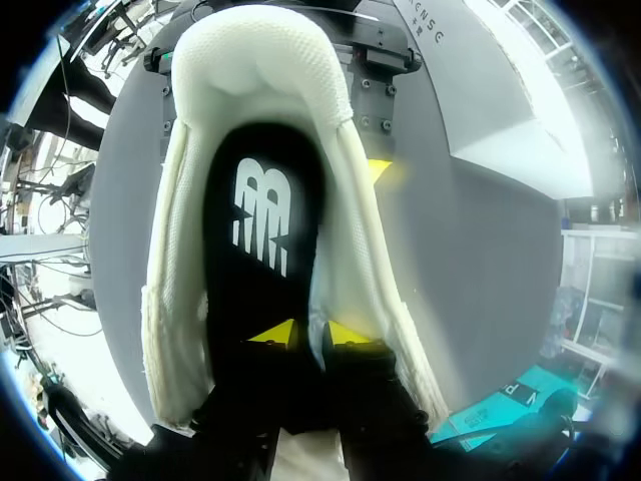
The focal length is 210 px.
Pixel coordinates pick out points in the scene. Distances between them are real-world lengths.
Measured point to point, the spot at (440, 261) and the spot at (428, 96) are 6.2 inches apart.
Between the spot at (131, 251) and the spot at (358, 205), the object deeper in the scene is the spot at (131, 251).
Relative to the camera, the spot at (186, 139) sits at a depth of 2.6 inches.
